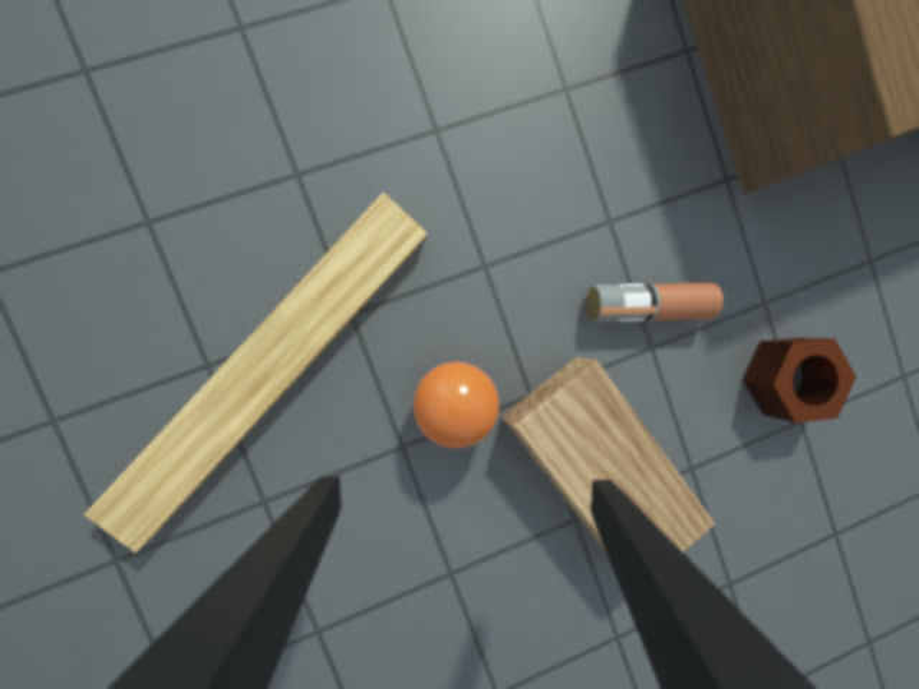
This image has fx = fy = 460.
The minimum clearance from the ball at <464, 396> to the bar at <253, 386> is 1.3 inches.
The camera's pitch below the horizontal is 82°.
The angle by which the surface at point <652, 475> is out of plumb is 90°.
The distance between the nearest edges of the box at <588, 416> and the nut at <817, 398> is 2.0 inches.
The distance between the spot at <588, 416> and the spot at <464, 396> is 1.9 inches.
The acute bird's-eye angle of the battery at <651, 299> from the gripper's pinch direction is 2°.
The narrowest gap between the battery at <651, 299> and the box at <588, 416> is 0.6 inches.
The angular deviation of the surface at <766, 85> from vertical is 0°.
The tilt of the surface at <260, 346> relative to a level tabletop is 0°.
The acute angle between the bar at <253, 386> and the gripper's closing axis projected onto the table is 48°.
